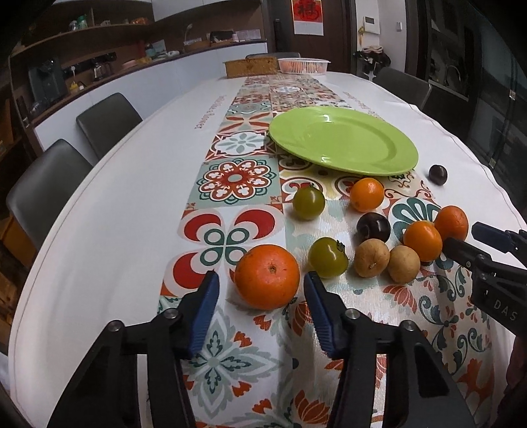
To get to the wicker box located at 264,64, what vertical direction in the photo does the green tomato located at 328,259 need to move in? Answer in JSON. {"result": "up"}
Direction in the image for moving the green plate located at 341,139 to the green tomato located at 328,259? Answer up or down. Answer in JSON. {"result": "down"}
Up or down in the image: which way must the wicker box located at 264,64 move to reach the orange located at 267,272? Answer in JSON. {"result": "down"}
